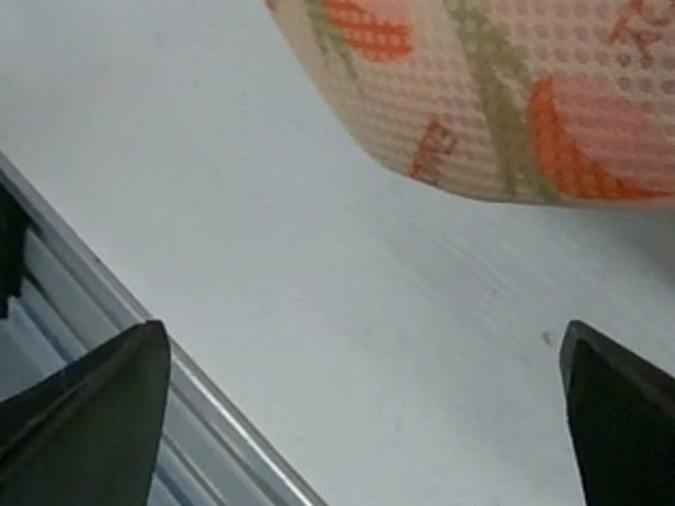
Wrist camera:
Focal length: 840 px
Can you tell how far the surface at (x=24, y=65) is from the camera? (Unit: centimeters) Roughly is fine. 36 cm
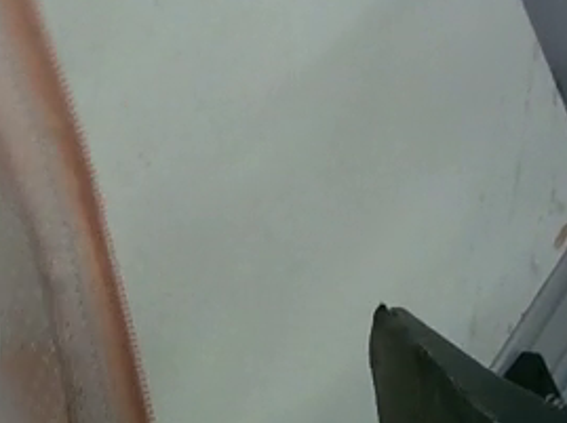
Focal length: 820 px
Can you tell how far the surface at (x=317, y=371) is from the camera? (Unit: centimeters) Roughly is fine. 41 cm
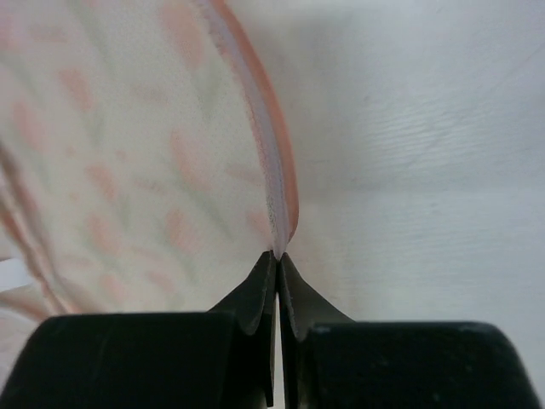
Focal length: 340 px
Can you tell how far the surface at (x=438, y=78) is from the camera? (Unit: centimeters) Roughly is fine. 15 cm
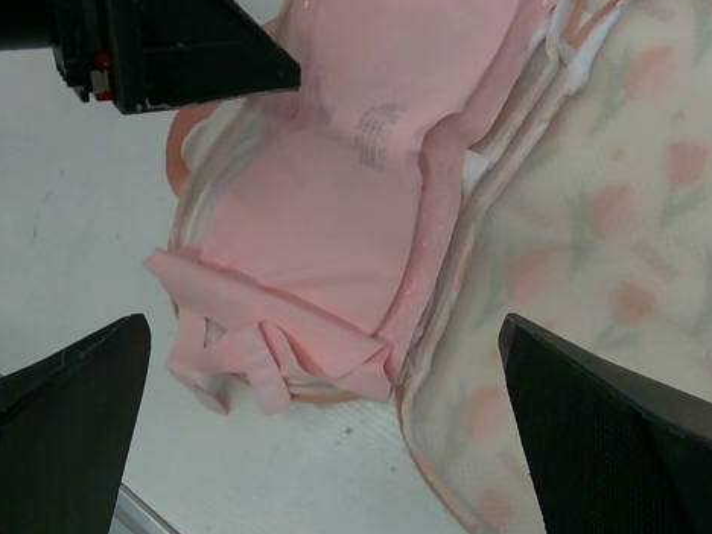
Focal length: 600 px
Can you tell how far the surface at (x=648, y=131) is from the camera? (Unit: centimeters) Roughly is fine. 29 cm
